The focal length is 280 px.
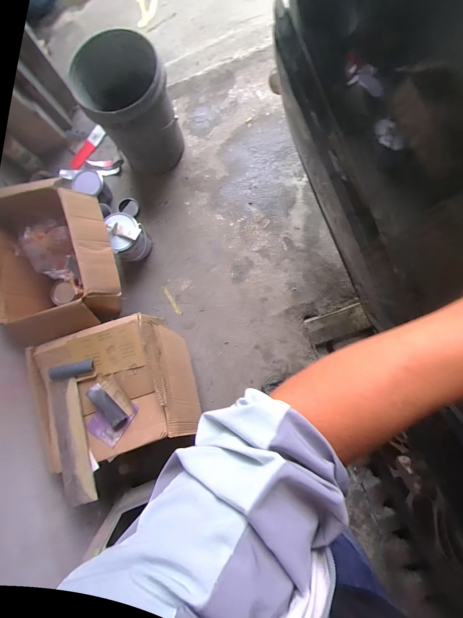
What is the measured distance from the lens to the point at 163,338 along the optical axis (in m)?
0.98

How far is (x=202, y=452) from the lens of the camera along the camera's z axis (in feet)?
0.71

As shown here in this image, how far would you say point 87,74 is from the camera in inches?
36.91

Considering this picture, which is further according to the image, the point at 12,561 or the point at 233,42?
the point at 233,42

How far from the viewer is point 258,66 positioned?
1282 mm

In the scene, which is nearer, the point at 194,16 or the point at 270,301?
the point at 270,301

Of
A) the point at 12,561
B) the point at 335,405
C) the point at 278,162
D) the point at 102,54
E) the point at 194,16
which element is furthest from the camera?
the point at 194,16

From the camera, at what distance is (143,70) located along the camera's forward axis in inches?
39.98

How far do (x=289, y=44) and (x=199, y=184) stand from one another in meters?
0.78

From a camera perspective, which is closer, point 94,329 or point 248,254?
point 94,329

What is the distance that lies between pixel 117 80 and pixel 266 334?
3.593ft

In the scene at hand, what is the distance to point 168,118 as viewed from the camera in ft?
3.45

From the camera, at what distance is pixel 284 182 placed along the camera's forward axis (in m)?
1.23

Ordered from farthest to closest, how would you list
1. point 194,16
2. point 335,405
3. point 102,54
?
point 194,16 → point 102,54 → point 335,405

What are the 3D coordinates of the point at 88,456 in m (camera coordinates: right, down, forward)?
(-0.421, 0.435, 0.822)

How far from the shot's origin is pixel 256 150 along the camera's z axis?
4.135ft

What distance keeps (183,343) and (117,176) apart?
876mm

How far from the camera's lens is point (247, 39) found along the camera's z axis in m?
1.29

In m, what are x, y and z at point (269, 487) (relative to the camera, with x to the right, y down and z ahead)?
(0.024, 0.111, 0.174)

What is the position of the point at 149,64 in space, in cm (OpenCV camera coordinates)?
(-29.7, -88.3, 101.2)

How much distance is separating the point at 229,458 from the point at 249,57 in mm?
1664

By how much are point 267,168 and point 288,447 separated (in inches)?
50.45

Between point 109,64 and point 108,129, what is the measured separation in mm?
198
